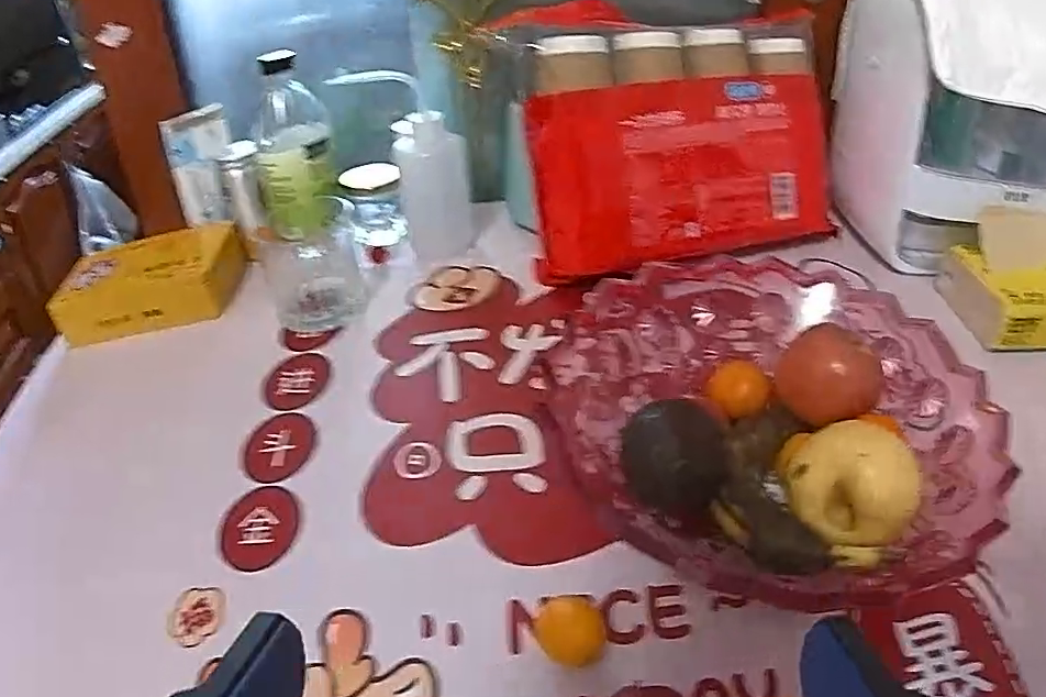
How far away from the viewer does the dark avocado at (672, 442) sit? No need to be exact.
The distance from the camera to the dark avocado at (672, 442) is 32 centimeters.
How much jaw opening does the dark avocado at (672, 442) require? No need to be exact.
Width-wise, the dark avocado at (672, 442) comes in at 5 centimeters.
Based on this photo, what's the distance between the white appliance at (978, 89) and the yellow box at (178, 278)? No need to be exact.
Measured in 3D, the distance from the white appliance at (978, 89) to the yellow box at (178, 278) is 67 centimeters.
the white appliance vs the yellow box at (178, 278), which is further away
Checking the white appliance against the yellow box at (178, 278), the farther from the camera turns out to be the yellow box.
